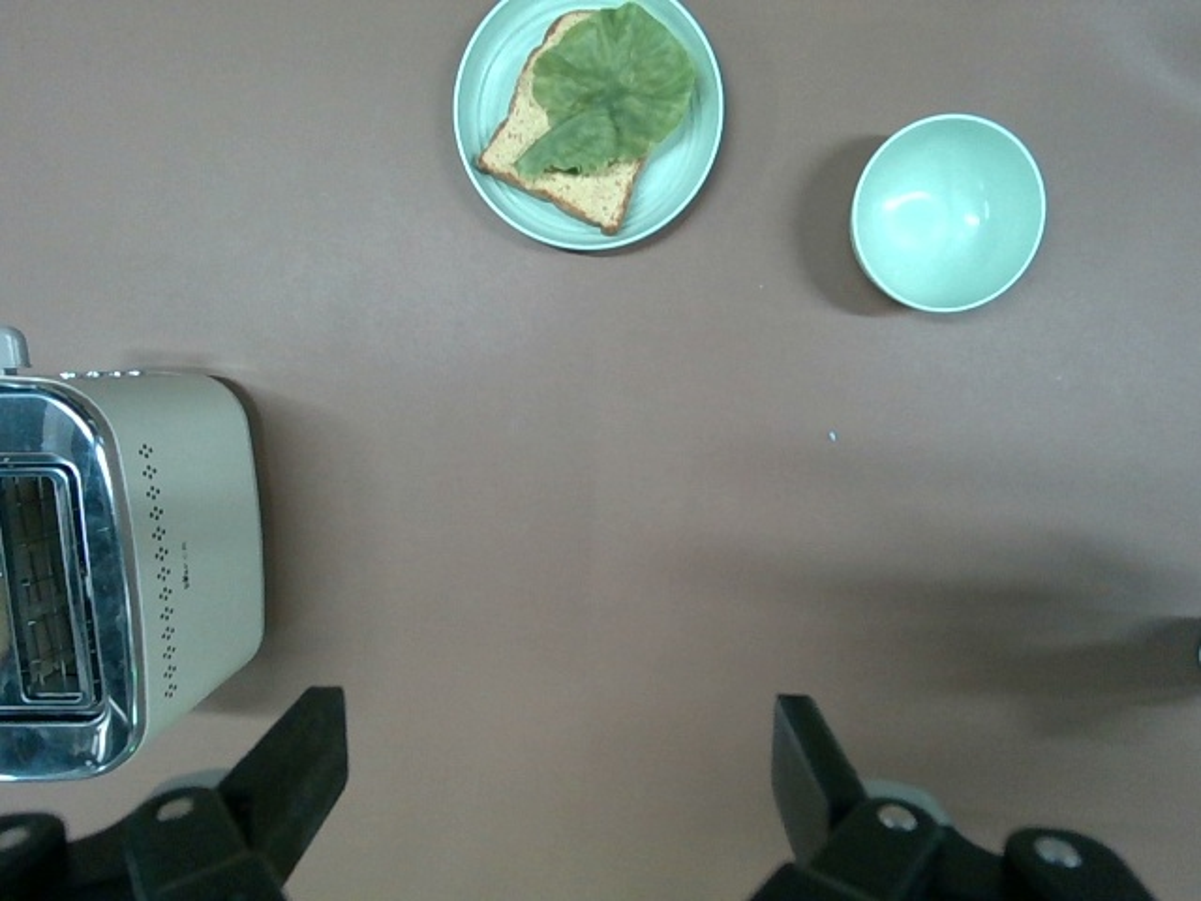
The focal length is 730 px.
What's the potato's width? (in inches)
Potato not visible.
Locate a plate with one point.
x=485, y=113
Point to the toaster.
x=181, y=545
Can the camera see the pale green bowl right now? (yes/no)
Yes.
